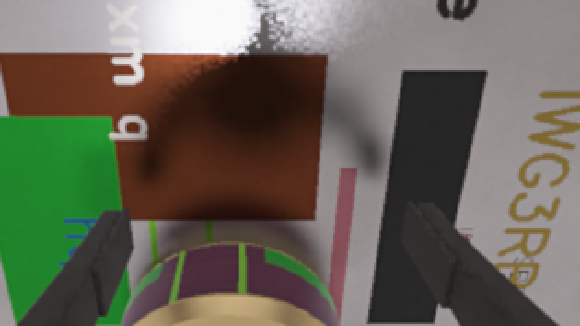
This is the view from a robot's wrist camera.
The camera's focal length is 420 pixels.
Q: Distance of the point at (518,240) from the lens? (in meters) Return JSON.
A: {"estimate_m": 0.174}
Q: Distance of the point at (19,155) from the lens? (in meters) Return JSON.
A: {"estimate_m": 0.137}
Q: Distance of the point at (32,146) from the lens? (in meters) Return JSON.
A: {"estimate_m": 0.136}
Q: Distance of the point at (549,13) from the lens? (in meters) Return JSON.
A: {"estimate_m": 0.138}
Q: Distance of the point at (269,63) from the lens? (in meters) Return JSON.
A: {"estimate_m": 0.134}
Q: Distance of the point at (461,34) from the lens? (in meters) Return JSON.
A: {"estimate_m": 0.137}
